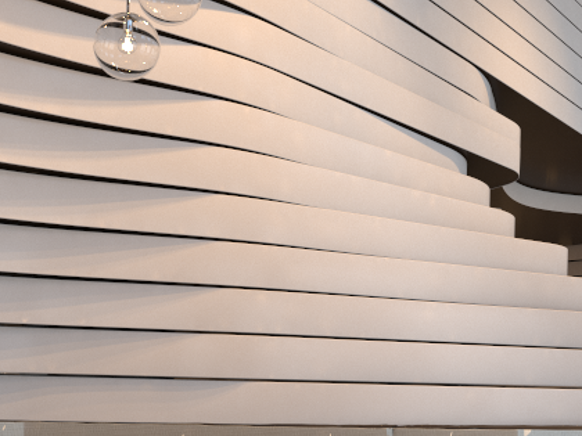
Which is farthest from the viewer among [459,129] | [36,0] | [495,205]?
[495,205]

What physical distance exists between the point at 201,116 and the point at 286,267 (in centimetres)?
68

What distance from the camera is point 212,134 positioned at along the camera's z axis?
15.6 feet

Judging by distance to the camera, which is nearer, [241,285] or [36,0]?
[36,0]

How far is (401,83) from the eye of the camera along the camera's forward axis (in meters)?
6.15

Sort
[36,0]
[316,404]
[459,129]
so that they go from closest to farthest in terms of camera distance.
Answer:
[36,0]
[316,404]
[459,129]

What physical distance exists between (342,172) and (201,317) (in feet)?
3.51

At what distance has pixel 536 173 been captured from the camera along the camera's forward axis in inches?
417

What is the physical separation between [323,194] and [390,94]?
95 cm

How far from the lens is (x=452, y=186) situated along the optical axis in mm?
6215

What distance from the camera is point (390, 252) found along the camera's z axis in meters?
5.33

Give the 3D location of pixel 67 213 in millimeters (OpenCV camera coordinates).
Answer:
(-808, -11, 4475)

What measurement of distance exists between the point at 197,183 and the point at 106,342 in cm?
70

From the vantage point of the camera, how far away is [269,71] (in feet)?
16.5

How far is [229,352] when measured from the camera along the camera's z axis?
4.73m

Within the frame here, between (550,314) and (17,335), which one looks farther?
(550,314)

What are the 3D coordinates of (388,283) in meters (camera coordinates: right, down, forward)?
(0.42, 0.28, 5.20)

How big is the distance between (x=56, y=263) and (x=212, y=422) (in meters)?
0.86

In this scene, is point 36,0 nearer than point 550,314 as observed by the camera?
Yes

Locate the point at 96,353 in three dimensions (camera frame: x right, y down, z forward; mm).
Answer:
(-734, 512, 4602)

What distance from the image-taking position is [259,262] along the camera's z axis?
4.83 metres

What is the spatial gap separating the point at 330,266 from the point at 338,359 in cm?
39

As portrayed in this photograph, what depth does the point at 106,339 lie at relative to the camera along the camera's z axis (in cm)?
462
